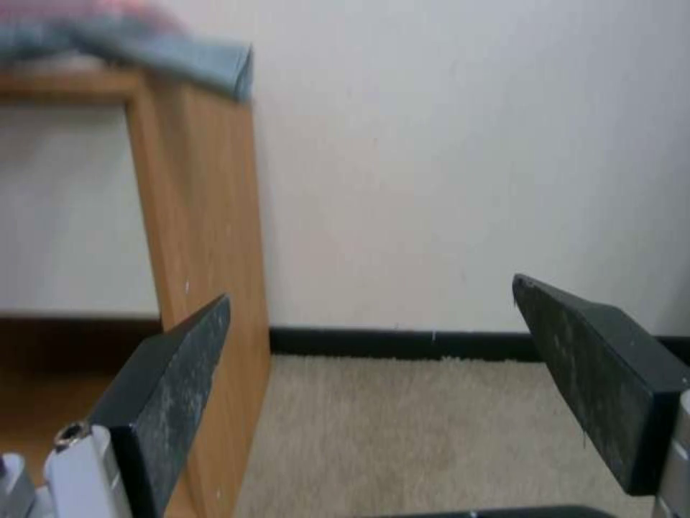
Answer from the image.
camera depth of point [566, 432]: 629 mm
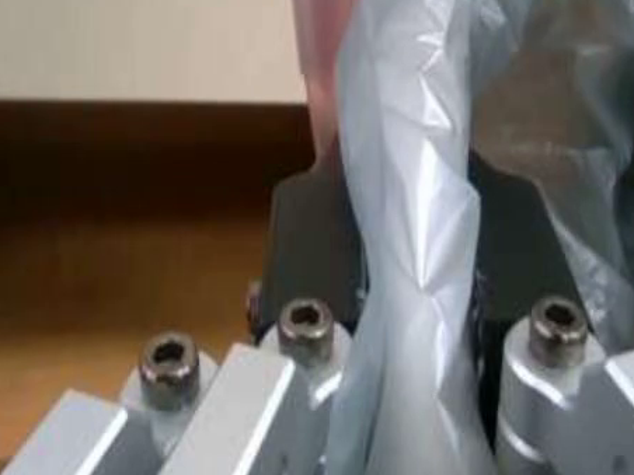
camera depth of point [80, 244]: 592 mm
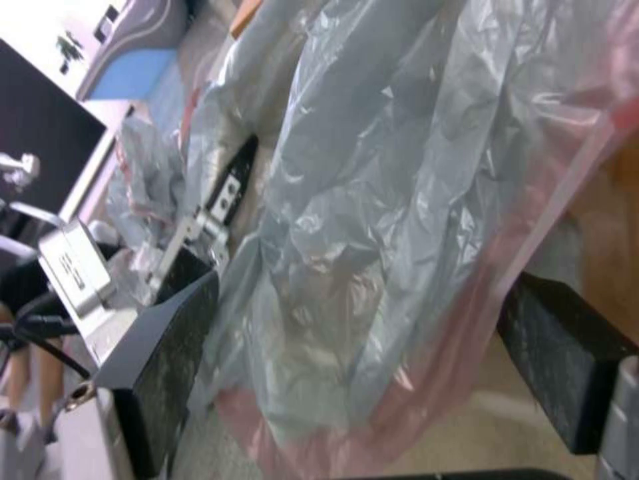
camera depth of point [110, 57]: 4056 mm
